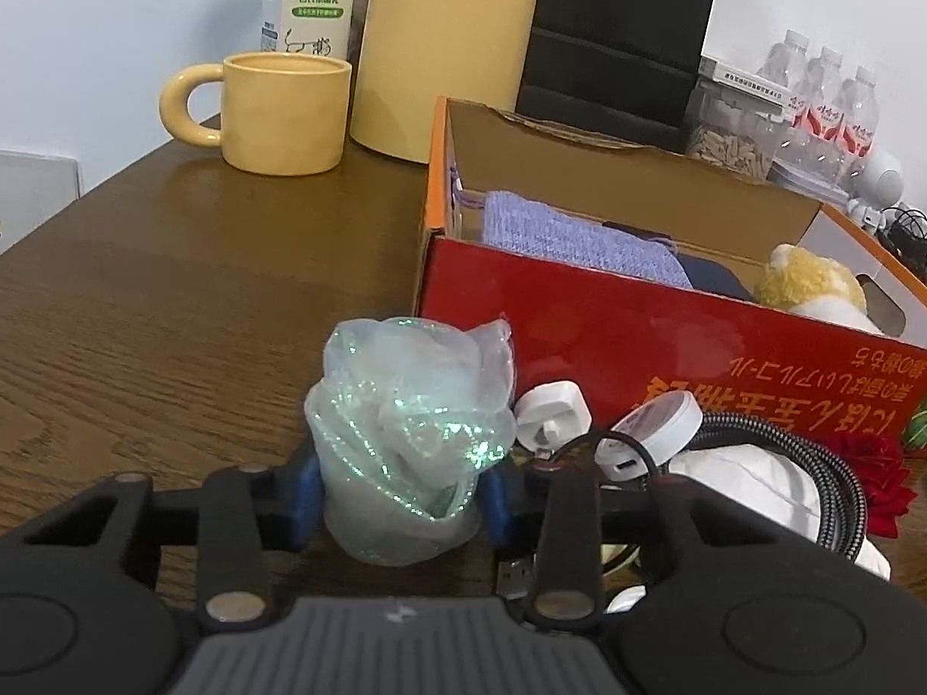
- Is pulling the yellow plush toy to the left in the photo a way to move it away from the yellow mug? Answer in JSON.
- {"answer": "no"}
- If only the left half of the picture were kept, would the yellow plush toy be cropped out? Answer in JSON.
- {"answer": "yes"}
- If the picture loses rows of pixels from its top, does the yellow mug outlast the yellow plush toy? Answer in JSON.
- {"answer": "no"}
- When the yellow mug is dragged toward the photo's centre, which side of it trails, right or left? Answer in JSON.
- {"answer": "left"}
